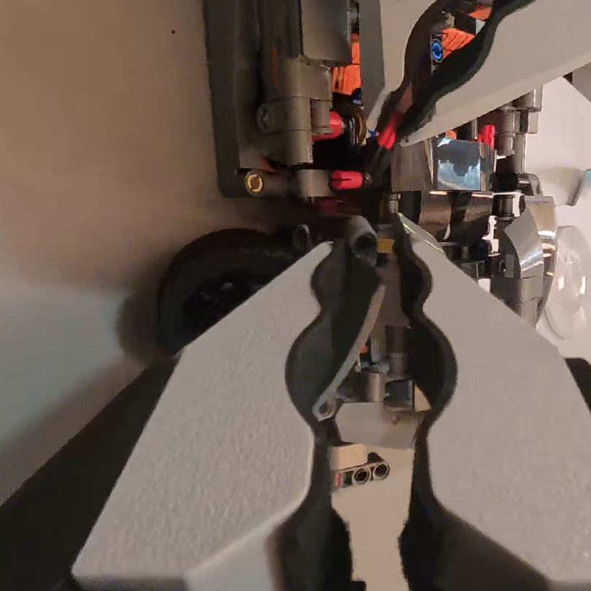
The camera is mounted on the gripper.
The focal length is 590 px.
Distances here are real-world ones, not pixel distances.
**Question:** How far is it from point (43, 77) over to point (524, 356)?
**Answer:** Approximately 4.9in.

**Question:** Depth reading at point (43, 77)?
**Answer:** Close to 5.8in.

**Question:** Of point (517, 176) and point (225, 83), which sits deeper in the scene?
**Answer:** I'd go with point (517, 176).

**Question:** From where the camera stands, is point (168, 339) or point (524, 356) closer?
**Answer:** Point (524, 356) sits closer.

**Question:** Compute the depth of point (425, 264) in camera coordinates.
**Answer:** About 4.6in.

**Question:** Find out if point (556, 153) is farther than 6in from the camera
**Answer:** yes

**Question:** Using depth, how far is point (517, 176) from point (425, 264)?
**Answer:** About 4.4in.

